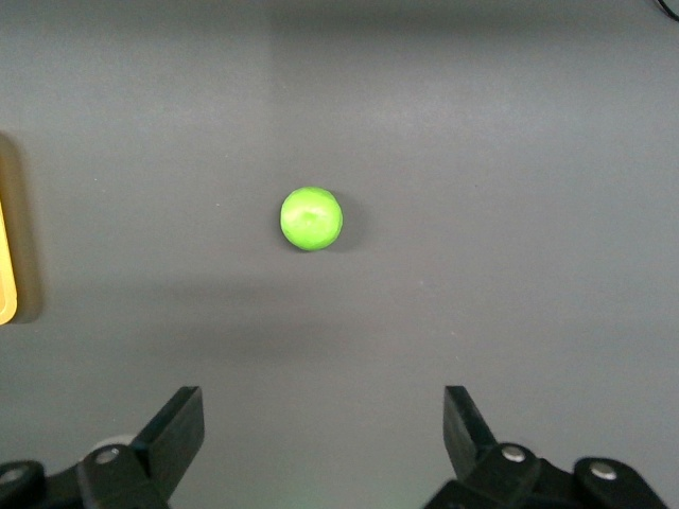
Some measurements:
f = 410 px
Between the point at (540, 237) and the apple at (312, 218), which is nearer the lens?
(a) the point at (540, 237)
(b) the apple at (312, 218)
b

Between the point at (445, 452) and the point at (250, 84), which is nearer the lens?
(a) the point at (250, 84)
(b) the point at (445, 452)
a

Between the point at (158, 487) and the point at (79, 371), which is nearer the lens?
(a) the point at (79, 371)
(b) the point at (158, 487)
b

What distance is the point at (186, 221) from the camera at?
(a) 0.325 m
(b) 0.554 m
b

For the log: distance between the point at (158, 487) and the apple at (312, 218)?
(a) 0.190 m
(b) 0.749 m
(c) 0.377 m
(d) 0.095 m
c

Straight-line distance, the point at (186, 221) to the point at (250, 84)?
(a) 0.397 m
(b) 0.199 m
b

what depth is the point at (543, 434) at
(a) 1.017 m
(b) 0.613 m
b

